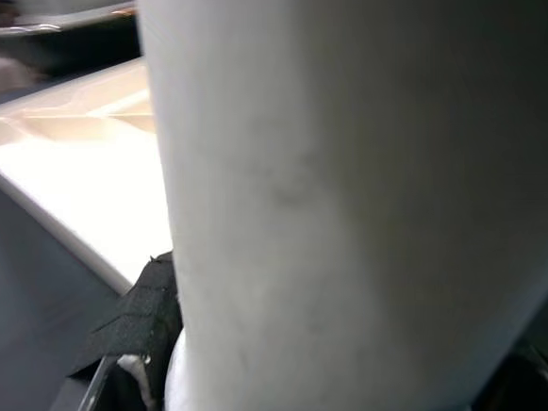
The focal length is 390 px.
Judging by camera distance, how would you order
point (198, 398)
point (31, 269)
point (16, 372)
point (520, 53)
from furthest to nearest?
point (31, 269)
point (16, 372)
point (198, 398)
point (520, 53)

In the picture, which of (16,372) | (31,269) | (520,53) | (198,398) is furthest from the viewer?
(31,269)

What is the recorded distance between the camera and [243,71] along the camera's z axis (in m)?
0.047

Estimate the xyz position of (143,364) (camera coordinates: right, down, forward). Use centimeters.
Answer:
(-2.1, 2.6, 6.2)

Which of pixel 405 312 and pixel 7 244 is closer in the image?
pixel 405 312

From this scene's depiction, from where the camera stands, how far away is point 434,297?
0.160 feet

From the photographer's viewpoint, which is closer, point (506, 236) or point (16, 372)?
point (506, 236)

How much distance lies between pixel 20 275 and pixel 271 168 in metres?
0.304

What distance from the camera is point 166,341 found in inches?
2.69

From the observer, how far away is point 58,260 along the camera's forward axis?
11.32 inches

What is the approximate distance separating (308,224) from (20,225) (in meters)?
0.363

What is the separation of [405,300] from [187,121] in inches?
1.52

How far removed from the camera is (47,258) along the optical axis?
0.291 metres

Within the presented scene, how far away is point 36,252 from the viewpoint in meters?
0.299

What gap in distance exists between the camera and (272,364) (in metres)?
0.056

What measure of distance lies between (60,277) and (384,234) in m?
0.286

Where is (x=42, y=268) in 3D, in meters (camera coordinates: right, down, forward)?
(-0.173, 0.047, 0.283)

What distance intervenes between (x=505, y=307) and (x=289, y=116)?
42mm

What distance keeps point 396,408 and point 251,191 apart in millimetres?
40

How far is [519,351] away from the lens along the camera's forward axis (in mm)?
66

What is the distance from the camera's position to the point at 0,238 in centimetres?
32.1

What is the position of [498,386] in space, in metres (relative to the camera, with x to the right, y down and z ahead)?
(0.041, 0.033, 0.070)
